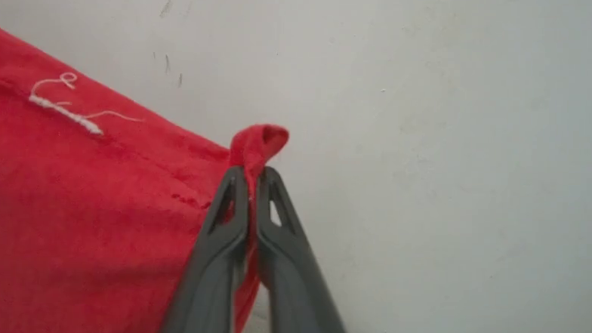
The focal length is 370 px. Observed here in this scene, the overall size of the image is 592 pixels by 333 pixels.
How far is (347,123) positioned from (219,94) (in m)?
0.133

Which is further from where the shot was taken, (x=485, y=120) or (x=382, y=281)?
(x=382, y=281)

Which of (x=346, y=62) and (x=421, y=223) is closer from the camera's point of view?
(x=346, y=62)

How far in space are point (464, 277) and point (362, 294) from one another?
0.411 ft

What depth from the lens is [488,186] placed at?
1.356ft

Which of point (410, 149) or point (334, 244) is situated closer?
point (410, 149)

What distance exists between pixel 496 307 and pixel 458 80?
325 millimetres

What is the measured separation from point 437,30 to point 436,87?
0.053 m

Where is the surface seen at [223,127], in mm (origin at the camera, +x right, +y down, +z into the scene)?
(-78, -42, 394)

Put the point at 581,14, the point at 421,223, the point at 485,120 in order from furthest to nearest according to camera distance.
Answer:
the point at 421,223 > the point at 485,120 > the point at 581,14

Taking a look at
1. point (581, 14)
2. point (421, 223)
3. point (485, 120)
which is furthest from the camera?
point (421, 223)

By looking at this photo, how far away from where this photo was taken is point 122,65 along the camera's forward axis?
1.178ft

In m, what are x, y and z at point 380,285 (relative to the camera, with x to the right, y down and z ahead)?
(0.108, 0.151, 0.513)

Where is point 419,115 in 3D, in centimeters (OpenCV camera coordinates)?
(11.8, -5.0, 37.1)

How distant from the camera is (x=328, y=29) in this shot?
32.8 centimetres

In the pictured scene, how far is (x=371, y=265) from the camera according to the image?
0.494 metres

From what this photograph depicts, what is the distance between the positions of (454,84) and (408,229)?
0.596 feet

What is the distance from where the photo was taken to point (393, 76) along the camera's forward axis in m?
0.351

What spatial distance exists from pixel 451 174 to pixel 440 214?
0.180ft

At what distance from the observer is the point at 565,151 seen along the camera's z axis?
1.262ft

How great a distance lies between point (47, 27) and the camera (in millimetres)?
339

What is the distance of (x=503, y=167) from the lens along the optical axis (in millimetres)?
399

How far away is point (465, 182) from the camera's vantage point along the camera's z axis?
0.413 meters
